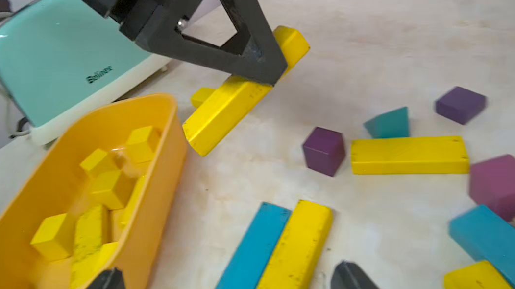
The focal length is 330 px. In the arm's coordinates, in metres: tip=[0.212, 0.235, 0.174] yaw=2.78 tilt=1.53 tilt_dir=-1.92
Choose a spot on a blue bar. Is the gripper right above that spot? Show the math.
Blue bar: at (251, 264)
Where the gripper would land: below the image
Gap right in the image ≈ -0.029 m
Gap up in the image ≈ 0.108 m
Image right, in the arm's axes = (cos(yaw), sin(yaw)) = (cos(2.78), sin(2.78)) = (-0.935, 0.354)
Image up, in the arm's axes = (-sin(yaw), cos(yaw)) = (-0.354, -0.935)
Move = gap right × image right + gap up × image up = -0.029 × (-0.935, 0.354) + 0.108 × (-0.354, -0.935) = (-0.011, -0.111) m
Target = tip + move = (0.212, 0.235) + (-0.011, -0.111) = (0.201, 0.124) m
Length of the move = √((-0.011)² + (-0.111)²) = 0.112 m
Lined up (within 0.02 m)? 0.112 ≥ 0.02, so no
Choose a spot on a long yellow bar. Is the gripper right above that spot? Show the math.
Long yellow bar: at (224, 116)
Where the gripper would land: below the image
Gap right in the image ≈ -0.007 m
Gap up in the image ≈ 0.104 m
Image right, in the arm's axes = (cos(yaw), sin(yaw)) = (cos(2.78), sin(2.78)) = (-0.935, 0.354)
Image up, in the arm's axes = (-sin(yaw), cos(yaw)) = (-0.354, -0.935)
Move = gap right × image right + gap up × image up = -0.007 × (-0.935, 0.354) + 0.104 × (-0.354, -0.935) = (-0.030, -0.100) m
Target = tip + move = (0.212, 0.235) + (-0.030, -0.100) = (0.182, 0.135) m
Length of the move = √((-0.030)² + (-0.100)²) = 0.104 m
Lined up (within 0.02 m)? 0.104 ≥ 0.02, so no
